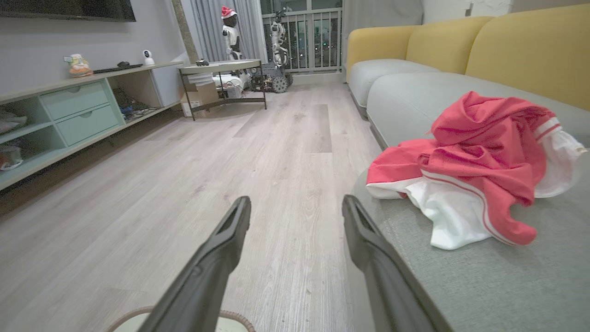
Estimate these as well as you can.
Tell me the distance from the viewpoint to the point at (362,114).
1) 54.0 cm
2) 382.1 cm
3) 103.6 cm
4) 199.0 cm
4)

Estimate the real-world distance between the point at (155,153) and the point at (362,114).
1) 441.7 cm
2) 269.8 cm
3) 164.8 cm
3)

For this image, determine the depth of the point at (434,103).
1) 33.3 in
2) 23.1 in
1)

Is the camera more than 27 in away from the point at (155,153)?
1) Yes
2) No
1)

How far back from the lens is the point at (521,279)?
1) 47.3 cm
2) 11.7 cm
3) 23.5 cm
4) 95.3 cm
3)

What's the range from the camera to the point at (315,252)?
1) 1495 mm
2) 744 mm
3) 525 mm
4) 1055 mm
2)

